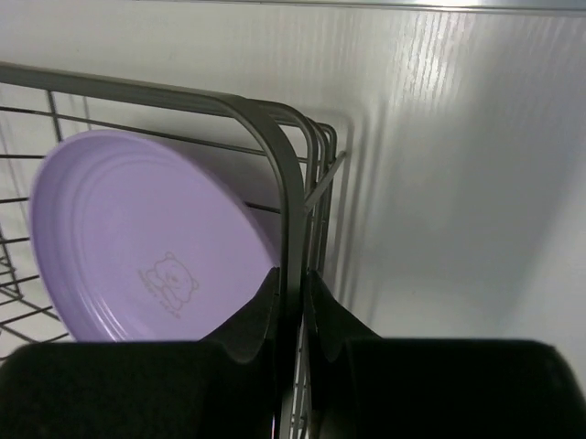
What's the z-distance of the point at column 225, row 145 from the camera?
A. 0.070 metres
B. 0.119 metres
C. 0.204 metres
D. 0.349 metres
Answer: C
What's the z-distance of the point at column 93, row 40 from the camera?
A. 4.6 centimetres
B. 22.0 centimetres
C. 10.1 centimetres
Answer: B
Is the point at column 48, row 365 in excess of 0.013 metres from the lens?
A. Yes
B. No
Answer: A
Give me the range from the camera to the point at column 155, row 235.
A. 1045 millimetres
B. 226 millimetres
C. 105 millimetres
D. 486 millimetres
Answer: B
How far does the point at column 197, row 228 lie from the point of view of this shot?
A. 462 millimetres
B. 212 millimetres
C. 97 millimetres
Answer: B
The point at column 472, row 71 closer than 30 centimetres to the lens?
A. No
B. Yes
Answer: B
